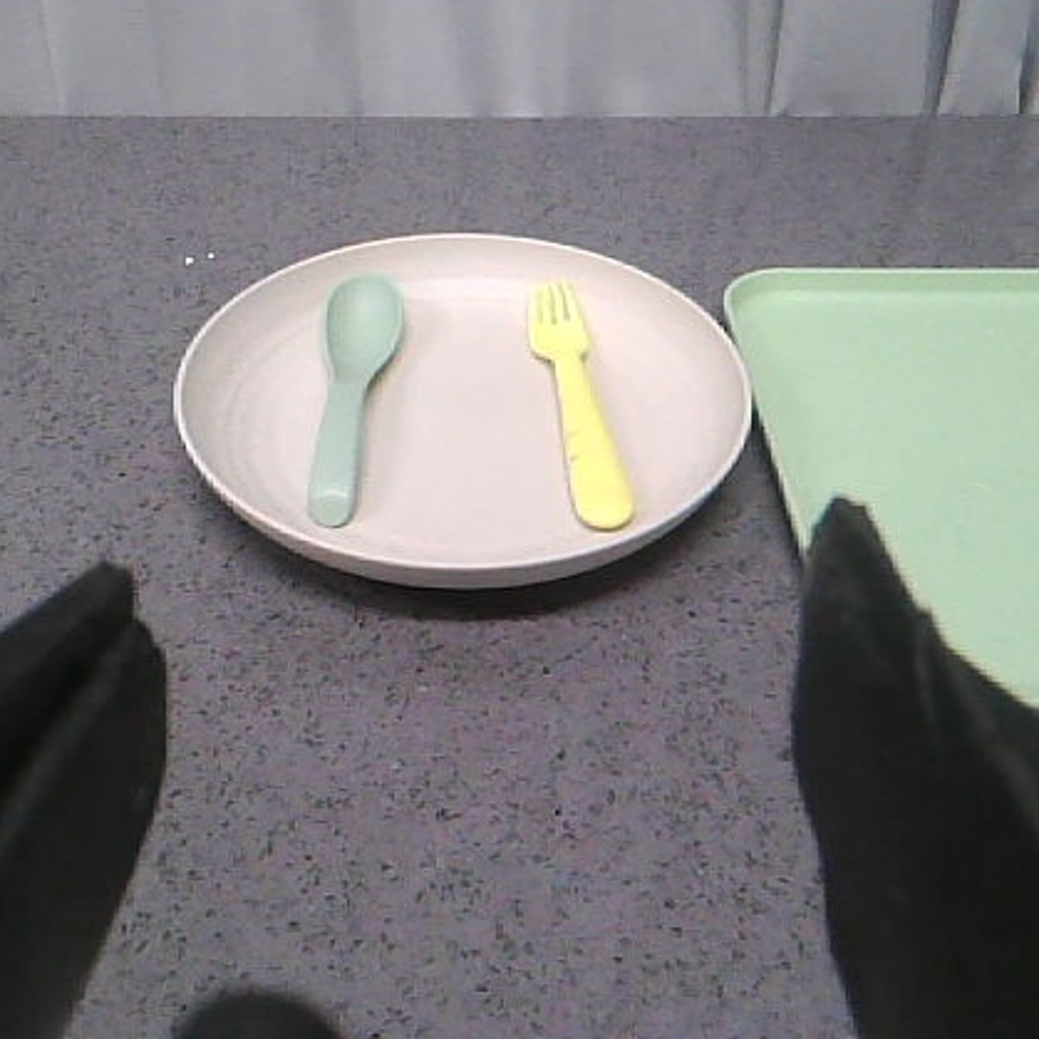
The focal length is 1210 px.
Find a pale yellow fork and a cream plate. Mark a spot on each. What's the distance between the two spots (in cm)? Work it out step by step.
Pale yellow fork: at (583, 432), depth ≈ 47.8 cm
Cream plate: at (462, 402), depth ≈ 51.1 cm
Gap across the image ≈ 5.0 cm
Depth gap = 51.1 - 47.8 = 3.3 cm
Distance = sqrt(gap across the image^2 + depth gap^2) = sqrt(5.0^2 + 3.3^2) = 6.0 cm
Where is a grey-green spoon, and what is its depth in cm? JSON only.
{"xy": [348, 388], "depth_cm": 49.9}
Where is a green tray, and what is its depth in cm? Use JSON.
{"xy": [1025, 484], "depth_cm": 47.9}
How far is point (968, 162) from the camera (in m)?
0.741
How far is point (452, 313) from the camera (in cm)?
55.9
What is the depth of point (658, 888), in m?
0.335
